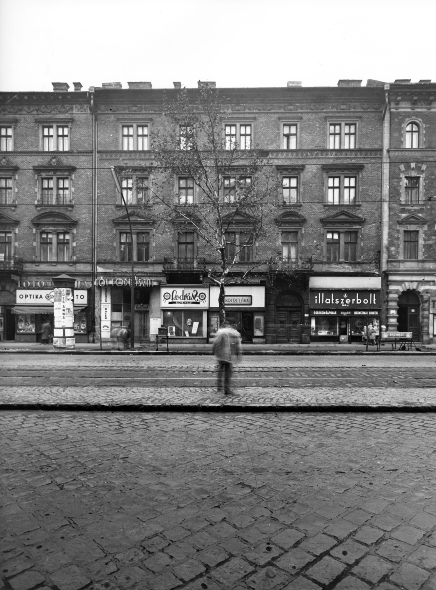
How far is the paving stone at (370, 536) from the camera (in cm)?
297.7
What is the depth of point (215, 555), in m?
2.713
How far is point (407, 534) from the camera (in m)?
2.982
